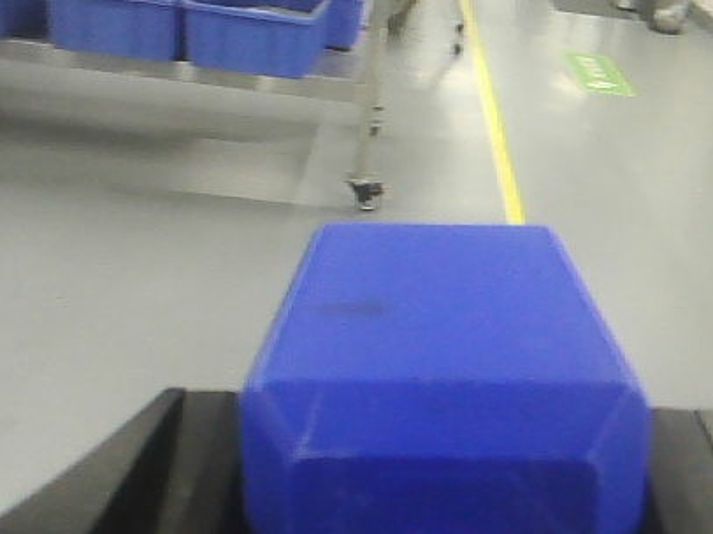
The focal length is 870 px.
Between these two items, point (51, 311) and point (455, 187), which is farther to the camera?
point (455, 187)

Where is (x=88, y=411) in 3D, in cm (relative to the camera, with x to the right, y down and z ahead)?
(-50.8, 27.7, 169.4)

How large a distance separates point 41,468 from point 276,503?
62.84 inches

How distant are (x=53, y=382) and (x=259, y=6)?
1.379 meters

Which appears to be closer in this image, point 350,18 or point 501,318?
point 501,318

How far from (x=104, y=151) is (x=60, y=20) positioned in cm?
61.9

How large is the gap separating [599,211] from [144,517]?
9.109ft

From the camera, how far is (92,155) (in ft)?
9.040

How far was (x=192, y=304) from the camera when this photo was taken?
2.052 meters

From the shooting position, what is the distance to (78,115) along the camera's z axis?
9.936 ft

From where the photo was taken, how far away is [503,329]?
0.101 metres

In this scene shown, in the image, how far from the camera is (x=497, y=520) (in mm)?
86

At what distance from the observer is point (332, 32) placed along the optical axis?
103.58 inches

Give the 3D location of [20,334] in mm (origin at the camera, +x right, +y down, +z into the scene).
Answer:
(-712, 144, 1902)

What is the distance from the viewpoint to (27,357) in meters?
1.834

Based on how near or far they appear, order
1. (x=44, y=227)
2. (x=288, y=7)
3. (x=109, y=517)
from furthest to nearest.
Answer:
(x=288, y=7)
(x=44, y=227)
(x=109, y=517)

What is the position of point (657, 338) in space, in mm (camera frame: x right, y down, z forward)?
(743, 175, 2083)

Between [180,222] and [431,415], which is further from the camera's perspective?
[180,222]

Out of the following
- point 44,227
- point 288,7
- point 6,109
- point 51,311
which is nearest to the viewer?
point 51,311

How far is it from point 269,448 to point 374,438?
0.037 feet

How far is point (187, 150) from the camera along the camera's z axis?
284.7 centimetres

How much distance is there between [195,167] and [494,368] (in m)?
2.711

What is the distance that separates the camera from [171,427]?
0.102 m
